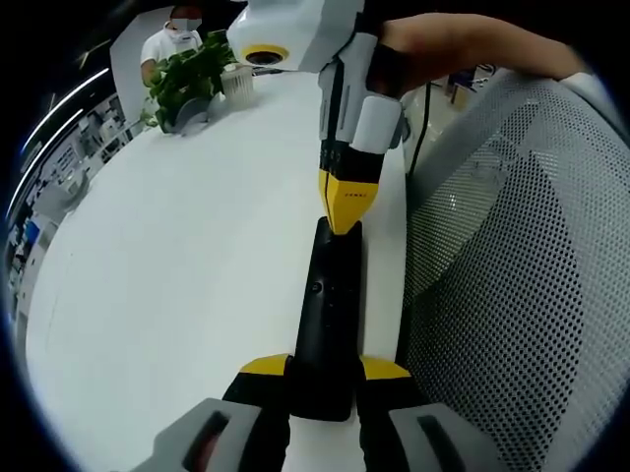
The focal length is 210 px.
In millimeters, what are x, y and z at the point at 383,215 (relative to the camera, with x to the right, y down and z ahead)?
(54, -34, 189)

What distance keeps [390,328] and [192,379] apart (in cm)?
14.9

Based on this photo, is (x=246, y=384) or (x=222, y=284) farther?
(x=222, y=284)

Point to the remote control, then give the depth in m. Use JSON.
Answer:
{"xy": [328, 317], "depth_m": 0.131}

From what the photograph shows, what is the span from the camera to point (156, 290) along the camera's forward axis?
0.14 meters

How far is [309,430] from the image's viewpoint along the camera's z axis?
93 mm

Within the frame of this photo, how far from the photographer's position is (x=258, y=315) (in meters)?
0.14

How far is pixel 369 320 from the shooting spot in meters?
0.14

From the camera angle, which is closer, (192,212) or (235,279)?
(235,279)

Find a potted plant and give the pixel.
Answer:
[192, 79]

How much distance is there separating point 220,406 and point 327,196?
0.439ft

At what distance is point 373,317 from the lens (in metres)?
0.14

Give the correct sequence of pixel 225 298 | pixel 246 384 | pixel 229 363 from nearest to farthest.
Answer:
pixel 246 384, pixel 229 363, pixel 225 298

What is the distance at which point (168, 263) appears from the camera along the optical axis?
162 millimetres

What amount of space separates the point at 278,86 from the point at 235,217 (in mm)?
731

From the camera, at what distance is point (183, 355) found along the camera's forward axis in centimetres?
11.6

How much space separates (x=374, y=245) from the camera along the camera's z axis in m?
0.17

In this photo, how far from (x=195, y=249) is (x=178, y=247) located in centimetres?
2.5

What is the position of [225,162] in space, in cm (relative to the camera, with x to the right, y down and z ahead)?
(-14.4, -12.9, 25.4)

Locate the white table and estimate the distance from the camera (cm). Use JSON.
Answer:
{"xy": [167, 265], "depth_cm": 16.0}
